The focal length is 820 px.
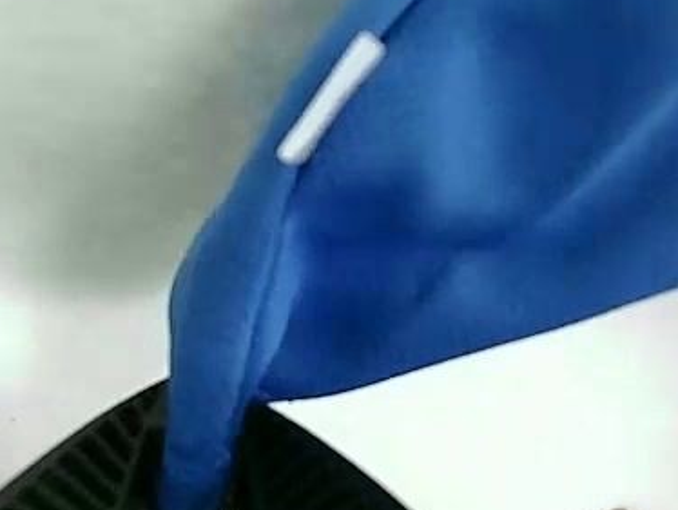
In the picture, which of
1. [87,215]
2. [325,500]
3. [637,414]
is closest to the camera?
[325,500]

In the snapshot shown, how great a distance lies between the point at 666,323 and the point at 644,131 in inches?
2.32

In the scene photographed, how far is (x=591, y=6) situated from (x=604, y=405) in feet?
0.32

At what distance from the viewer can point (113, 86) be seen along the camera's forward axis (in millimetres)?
128

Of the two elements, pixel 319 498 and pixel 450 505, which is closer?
pixel 319 498

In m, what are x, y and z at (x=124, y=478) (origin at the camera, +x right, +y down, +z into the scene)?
(-0.028, 0.029, 0.105)

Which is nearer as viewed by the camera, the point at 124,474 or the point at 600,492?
the point at 124,474

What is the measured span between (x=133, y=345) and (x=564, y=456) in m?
0.11

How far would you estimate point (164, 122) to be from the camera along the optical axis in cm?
13.3

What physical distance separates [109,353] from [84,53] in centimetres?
5.9

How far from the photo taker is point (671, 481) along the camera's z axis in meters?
0.21

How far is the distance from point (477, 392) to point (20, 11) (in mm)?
119

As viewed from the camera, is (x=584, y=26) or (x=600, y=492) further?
(x=600, y=492)

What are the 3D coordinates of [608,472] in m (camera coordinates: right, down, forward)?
(0.064, 0.052, 0.204)

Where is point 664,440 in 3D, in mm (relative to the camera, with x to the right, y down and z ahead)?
(76, 44, 202)

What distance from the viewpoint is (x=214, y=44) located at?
5.05 inches

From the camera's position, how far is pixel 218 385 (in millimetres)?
114

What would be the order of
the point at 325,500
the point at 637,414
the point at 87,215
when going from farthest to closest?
the point at 637,414 > the point at 87,215 > the point at 325,500

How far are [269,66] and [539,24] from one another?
4.1cm

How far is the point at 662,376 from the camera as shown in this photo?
0.19m

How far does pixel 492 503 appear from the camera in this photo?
0.20m

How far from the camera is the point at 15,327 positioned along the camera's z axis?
0.15m

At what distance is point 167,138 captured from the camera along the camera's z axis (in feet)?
0.44
